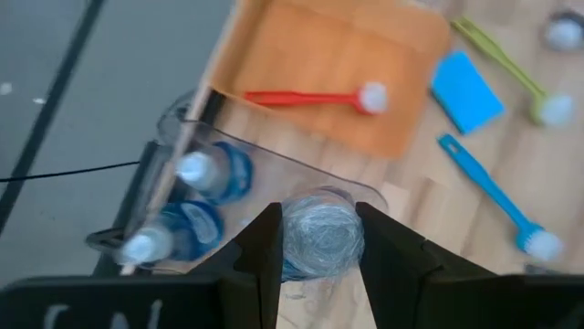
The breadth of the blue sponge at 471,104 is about 0.066 m.
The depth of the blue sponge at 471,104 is 0.397 m.
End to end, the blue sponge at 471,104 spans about 0.101 m.
